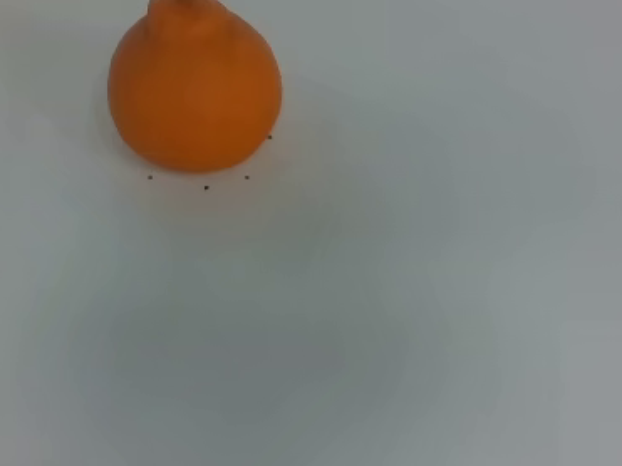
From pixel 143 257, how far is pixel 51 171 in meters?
0.07

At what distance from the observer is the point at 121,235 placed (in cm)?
47.6

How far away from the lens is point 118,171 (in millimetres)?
503

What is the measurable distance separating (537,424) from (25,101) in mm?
304

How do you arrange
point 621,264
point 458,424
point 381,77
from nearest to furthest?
point 458,424
point 621,264
point 381,77

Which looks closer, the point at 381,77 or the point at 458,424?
the point at 458,424

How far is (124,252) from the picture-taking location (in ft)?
1.54

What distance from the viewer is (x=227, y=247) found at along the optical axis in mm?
475

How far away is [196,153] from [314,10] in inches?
6.24

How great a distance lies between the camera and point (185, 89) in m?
0.46

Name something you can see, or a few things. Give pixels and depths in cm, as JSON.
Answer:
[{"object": "orange", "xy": [195, 88], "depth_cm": 46.0}]

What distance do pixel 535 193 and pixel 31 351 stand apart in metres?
0.25

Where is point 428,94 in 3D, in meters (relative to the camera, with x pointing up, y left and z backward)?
(0.074, -0.063, -0.554)

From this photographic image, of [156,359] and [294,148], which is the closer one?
[156,359]

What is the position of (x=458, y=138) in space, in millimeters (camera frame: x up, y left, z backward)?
(49, -76, -533)

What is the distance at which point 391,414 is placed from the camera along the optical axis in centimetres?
41.9

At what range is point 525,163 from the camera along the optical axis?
1.716 ft

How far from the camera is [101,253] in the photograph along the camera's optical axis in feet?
1.53
